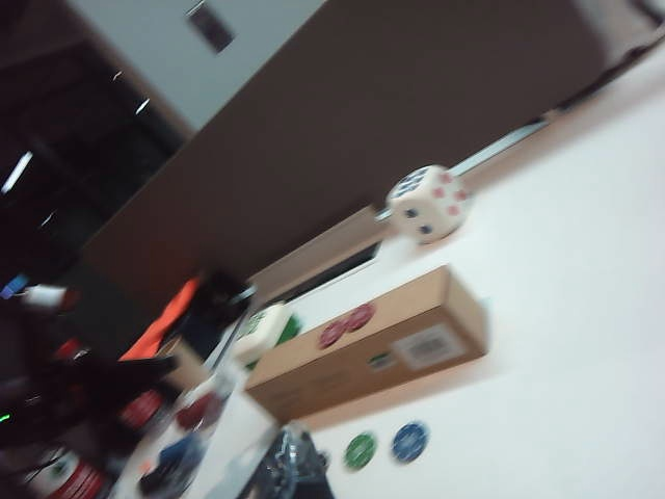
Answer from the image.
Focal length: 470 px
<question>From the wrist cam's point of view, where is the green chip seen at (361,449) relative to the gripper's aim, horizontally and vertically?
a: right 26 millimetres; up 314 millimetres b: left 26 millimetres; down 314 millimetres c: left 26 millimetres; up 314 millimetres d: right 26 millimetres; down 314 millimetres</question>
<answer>d</answer>
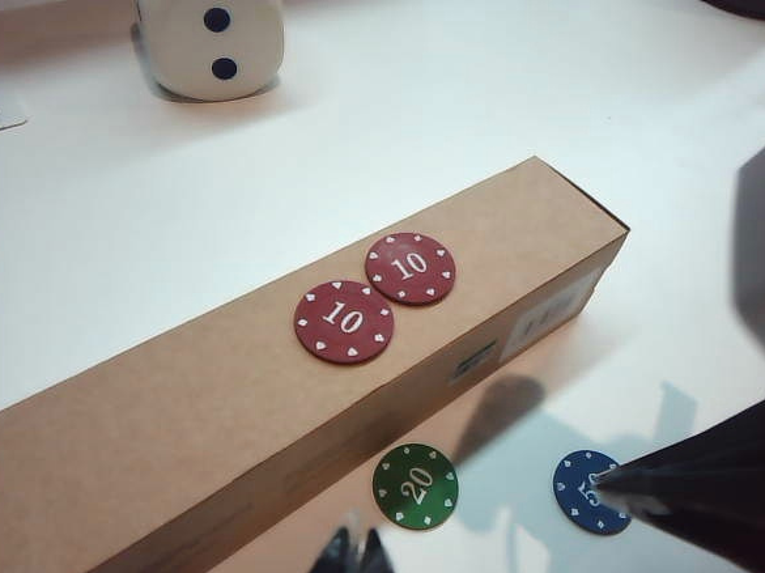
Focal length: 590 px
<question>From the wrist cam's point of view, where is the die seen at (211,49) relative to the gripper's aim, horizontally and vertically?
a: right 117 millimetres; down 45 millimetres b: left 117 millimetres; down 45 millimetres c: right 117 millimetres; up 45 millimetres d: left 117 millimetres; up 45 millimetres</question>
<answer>d</answer>
